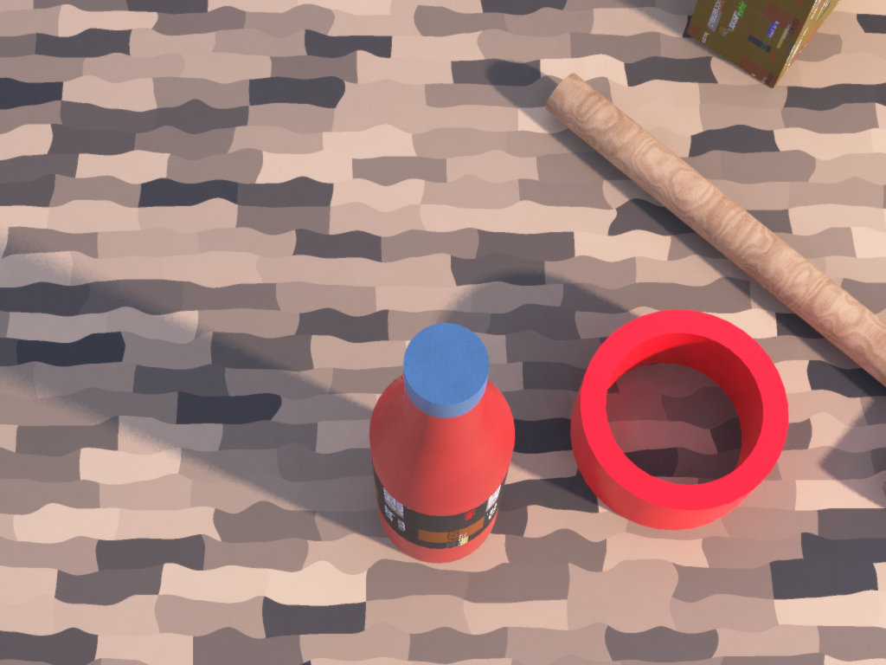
Input: is the spot at 637,365 further away than 40 inches from cam
A) No
B) Yes
Output: A)
Input: Is it the bottle @ 440,447 or the spot at 837,326 that's closer to the camera?
A) the spot at 837,326
B) the bottle @ 440,447
Output: B)
Input: closer one? the spot at 684,494 / the spot at 779,67
A) the spot at 779,67
B) the spot at 684,494
Output: B)
Input: Of the spot at 394,384 and the spot at 366,490, which one is farther from the camera?
A) the spot at 394,384
B) the spot at 366,490
Output: B)
Input: What's the range from the camera to the spot at 35,329?
A) 118.2 inches
B) 58.6 inches
C) 29.1 inches
D) 238.2 inches
Output: C)
